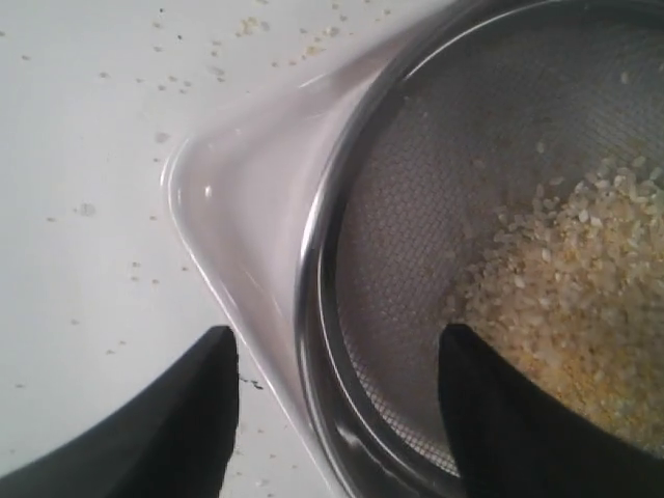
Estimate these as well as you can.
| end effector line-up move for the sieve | Right: 63 mm and up: 55 mm |
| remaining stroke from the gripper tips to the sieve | 93 mm |
